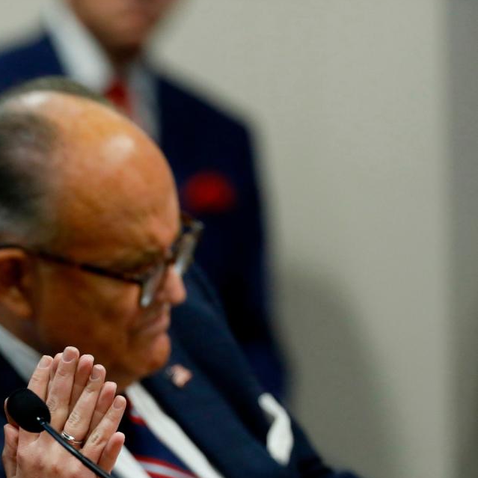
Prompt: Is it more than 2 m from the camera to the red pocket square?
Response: yes

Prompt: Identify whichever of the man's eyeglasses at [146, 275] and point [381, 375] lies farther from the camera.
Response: point [381, 375]

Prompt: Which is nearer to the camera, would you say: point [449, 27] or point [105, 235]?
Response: point [105, 235]

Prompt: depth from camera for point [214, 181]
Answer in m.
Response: 3.08

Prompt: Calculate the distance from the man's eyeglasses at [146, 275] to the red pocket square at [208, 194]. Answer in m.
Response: 1.12

